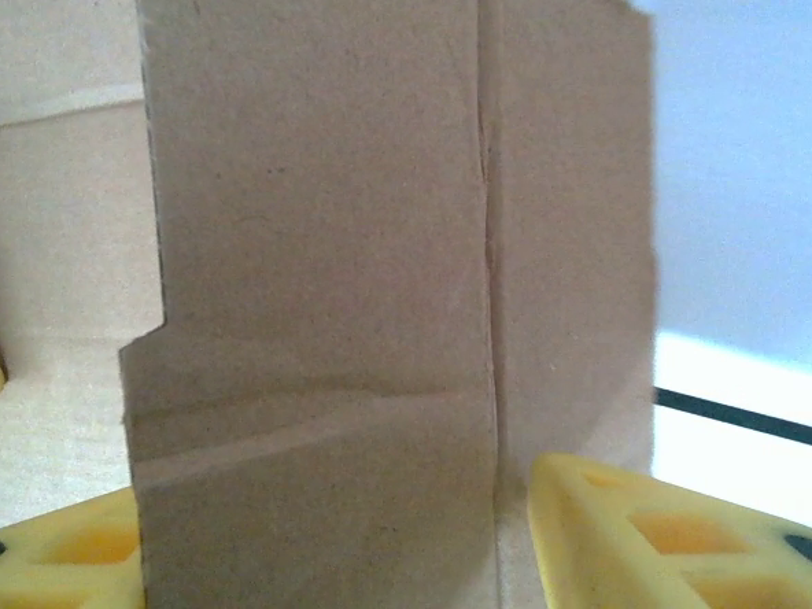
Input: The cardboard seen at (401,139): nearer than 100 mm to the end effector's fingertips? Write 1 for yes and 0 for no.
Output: 1
